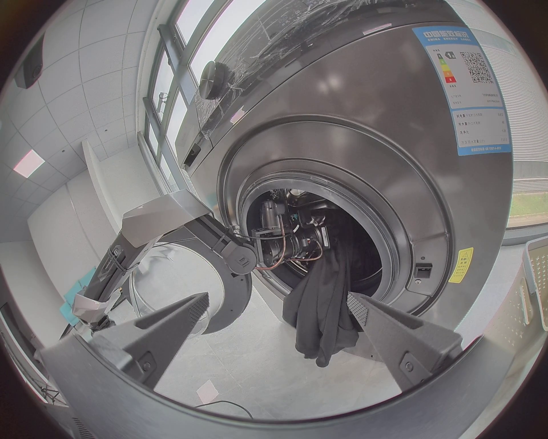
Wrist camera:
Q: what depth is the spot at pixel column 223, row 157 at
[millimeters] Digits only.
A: 242
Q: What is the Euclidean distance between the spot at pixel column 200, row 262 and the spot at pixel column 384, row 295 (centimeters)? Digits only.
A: 40.5
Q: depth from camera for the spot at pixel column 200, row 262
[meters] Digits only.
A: 0.357
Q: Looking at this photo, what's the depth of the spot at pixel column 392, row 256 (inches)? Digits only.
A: 6.0
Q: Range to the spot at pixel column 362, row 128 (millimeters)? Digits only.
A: 106
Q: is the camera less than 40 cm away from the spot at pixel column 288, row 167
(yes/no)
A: yes
